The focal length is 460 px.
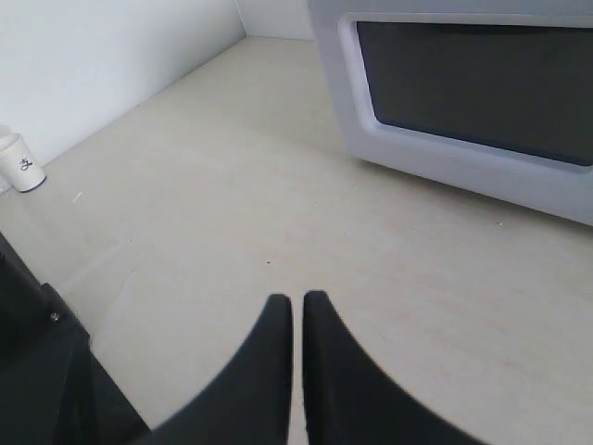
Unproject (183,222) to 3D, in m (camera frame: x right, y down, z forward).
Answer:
(-0.149, 0.026, 0.615)

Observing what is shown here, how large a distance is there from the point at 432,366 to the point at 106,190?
1.877 ft

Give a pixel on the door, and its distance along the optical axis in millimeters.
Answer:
(473, 82), 415 millimeters

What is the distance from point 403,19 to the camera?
412mm

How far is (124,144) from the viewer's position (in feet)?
2.785

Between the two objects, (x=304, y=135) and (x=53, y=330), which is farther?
(x=304, y=135)

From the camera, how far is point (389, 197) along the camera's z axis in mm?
544

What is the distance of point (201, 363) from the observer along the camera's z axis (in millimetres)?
439

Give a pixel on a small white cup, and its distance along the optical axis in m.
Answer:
(22, 162), 0.790 m

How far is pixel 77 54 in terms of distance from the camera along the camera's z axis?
0.856m

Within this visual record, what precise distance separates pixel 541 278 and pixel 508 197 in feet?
0.303

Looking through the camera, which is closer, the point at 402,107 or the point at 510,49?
the point at 510,49

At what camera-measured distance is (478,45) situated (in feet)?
1.260

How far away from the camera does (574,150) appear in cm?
39.0

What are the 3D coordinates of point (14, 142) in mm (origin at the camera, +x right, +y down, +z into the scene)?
(-473, -104, 780)

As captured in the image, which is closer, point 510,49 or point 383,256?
point 510,49

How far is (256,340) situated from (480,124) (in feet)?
1.350

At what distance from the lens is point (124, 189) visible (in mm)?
724

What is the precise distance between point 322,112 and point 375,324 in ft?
1.339
